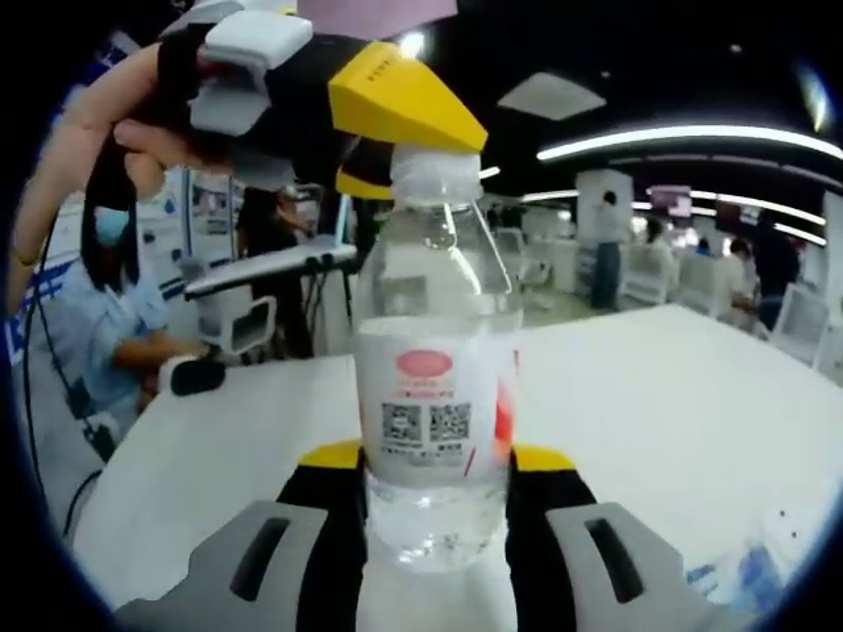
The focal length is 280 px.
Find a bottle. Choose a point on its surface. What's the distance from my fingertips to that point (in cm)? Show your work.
Where the fingertips would meet: at (457, 435), depth ≈ 12.8 cm
Bottle: at (437, 306), depth ≈ 7.4 cm
Ahead = object depth − fingertip depth = 7.4 − 12.8 = -5.4 cm
Right of the fingertips ≈ -1.0 cm
Down from the fingertips ≈ -6.0 cm
Distance = √(ahead² + right² + down²) = √((-5.4)² + (-1.0)² + (-6.0)²) = 8.1 cm
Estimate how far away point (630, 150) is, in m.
3.419
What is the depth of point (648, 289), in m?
1.994
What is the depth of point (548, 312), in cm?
296.3
